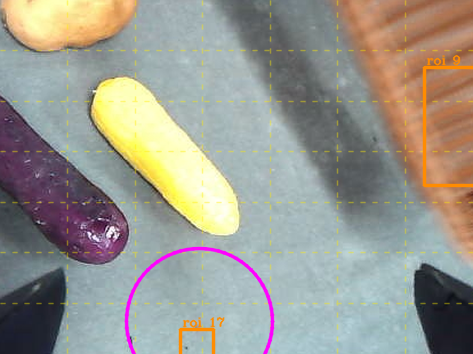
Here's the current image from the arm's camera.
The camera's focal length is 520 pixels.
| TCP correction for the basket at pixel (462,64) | 163 mm right, 17 mm up. |
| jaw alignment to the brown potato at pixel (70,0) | 115 mm left, 62 mm up. |
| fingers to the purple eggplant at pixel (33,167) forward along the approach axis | 174 mm. |
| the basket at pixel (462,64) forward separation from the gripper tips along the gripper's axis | 275 mm. |
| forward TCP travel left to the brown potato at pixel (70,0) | 255 mm. |
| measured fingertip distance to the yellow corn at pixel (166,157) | 217 mm. |
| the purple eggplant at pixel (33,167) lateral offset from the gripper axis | 122 mm left. |
